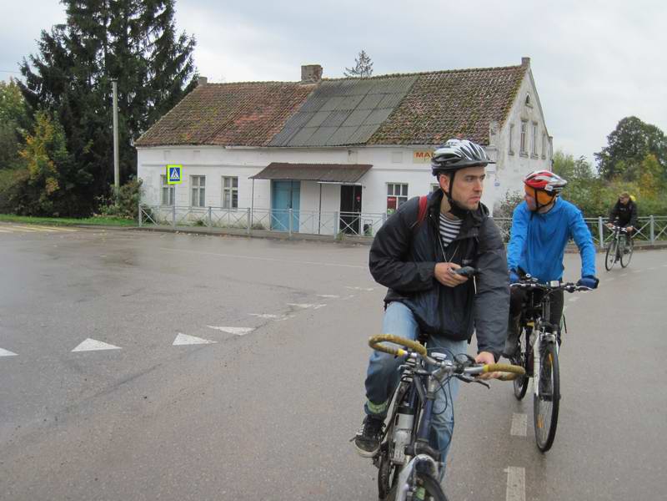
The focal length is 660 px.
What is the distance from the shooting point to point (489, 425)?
16.8 feet

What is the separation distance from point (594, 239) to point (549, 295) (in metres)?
19.9

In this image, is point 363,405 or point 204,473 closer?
point 204,473

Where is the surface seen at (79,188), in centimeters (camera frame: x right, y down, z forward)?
(-1475, -361, 3847)

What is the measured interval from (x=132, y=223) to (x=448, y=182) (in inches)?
1207

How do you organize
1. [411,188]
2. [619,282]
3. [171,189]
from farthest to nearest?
[171,189] > [411,188] > [619,282]

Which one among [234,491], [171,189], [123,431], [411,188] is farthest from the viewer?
[171,189]

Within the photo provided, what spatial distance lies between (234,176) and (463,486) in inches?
1141

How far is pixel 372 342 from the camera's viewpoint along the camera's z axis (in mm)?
2863

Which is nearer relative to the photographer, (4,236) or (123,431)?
(123,431)

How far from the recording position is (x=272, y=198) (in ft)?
102

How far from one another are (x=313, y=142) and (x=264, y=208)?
4053mm

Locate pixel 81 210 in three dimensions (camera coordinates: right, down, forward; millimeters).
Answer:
(-14833, -2329, 38938)

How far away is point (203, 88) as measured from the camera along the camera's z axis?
37.8 m

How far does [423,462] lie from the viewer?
9.19ft

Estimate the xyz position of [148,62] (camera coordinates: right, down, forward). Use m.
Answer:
(-10.95, -11.15, 39.25)

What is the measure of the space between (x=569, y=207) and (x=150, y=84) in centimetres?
3775

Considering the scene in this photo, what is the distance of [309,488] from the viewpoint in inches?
155

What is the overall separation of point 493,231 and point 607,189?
29059 mm

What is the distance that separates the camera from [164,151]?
34062mm

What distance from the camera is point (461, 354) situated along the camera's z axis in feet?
10.3

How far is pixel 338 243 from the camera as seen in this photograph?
24734 mm
